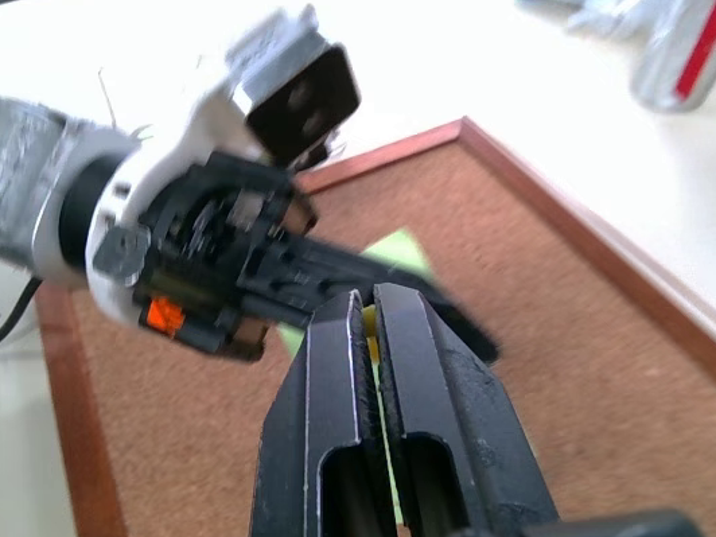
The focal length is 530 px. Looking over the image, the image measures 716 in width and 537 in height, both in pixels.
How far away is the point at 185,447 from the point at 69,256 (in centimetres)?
10.4

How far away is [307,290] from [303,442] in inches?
3.53

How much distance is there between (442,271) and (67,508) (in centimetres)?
21.4

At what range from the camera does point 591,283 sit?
0.29 meters

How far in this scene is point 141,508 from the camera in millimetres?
210

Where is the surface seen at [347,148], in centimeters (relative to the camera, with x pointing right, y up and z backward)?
(-0.7, 8.3, -37.2)

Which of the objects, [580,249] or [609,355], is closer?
[609,355]

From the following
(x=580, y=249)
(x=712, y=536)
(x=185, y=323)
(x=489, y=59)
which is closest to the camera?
(x=185, y=323)

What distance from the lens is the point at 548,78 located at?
17.50 inches

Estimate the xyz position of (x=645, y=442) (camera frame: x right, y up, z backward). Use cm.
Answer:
(12.7, -7.7, -23.8)

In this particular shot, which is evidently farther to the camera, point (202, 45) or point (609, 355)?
point (202, 45)

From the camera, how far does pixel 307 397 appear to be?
71mm

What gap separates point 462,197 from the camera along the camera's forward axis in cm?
33.7

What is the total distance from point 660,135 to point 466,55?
0.17 meters

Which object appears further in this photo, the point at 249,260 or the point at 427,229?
the point at 427,229

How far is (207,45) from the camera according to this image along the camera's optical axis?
1.548 ft

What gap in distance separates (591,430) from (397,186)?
0.18 meters

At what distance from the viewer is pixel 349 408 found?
0.07 metres

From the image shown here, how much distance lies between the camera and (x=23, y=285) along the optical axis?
0.29 metres

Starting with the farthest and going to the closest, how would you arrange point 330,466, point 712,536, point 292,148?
1. point 712,536
2. point 292,148
3. point 330,466

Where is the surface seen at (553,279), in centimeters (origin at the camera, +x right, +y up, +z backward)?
(10.7, -0.6, -29.6)

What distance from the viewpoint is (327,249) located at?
15.8cm

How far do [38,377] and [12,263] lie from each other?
113mm
